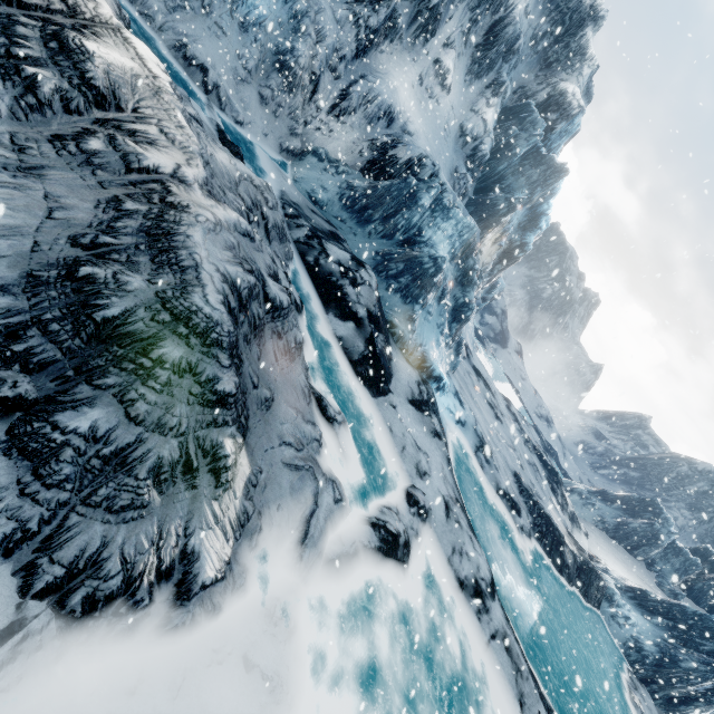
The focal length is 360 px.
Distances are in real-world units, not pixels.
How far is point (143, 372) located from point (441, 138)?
87.4 ft

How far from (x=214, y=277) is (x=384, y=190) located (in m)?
13.6

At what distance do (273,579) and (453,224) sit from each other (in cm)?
1704

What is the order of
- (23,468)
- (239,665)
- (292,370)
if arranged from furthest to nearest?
(292,370) > (239,665) > (23,468)

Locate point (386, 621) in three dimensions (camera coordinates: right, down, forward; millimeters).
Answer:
(543, 4871, 6562)

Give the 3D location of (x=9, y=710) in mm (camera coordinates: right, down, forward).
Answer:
(-2633, 2675, 2705)

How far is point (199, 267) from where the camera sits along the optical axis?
4.47 meters

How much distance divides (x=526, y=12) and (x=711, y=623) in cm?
4718

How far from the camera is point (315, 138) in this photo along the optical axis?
1611 cm

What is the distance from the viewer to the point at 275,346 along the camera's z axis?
652 centimetres

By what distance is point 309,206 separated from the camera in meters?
14.0

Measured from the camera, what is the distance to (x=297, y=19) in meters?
13.9

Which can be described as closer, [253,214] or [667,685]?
[253,214]

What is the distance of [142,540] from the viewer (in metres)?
3.54

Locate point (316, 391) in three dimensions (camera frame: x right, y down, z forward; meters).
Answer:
(-0.91, 0.76, 7.96)

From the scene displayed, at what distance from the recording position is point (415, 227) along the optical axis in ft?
55.7

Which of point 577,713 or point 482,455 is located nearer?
point 577,713

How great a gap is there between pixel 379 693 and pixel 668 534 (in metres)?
43.4

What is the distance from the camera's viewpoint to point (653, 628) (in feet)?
77.8

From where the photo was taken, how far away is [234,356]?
189 inches

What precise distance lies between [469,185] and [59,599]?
30030 mm

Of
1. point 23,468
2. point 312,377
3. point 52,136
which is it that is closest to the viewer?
point 23,468

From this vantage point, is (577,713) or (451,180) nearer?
(577,713)
